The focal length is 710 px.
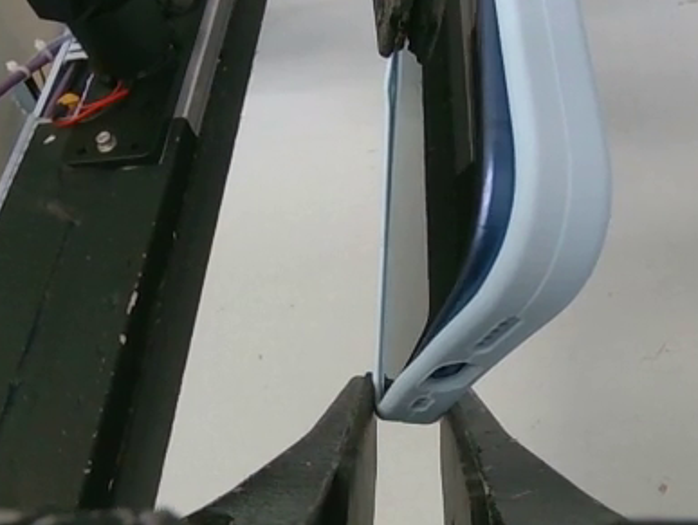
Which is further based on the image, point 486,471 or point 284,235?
point 284,235

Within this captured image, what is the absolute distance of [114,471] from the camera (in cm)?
37.7

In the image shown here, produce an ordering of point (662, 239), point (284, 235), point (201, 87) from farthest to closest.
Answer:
point (201, 87) → point (284, 235) → point (662, 239)

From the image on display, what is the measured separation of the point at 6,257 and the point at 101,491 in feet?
0.59

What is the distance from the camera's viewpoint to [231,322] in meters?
0.41

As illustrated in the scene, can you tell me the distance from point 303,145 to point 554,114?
0.40m

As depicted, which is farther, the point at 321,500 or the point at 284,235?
the point at 284,235

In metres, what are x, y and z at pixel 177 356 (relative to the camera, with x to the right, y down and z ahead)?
(-0.096, 0.053, 0.405)

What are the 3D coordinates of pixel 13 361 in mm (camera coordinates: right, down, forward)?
(-192, 58, 419)

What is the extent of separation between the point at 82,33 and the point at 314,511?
1.611ft

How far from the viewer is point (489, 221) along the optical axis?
0.08m

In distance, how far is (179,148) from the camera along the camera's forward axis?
19.38 inches

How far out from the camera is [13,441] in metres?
0.39

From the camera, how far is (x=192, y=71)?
0.53 meters

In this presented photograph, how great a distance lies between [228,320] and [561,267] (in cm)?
34.1

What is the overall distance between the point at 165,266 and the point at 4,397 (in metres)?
0.12

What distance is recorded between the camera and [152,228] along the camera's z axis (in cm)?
45.5

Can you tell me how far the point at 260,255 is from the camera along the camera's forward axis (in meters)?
0.43

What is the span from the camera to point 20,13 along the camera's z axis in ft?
2.08

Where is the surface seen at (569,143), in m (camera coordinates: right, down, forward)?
(0.025, -0.013, 0.078)

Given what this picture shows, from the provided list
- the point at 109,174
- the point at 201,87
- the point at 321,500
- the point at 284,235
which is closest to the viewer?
the point at 321,500

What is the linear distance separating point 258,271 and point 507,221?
348mm

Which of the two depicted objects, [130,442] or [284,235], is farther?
[284,235]
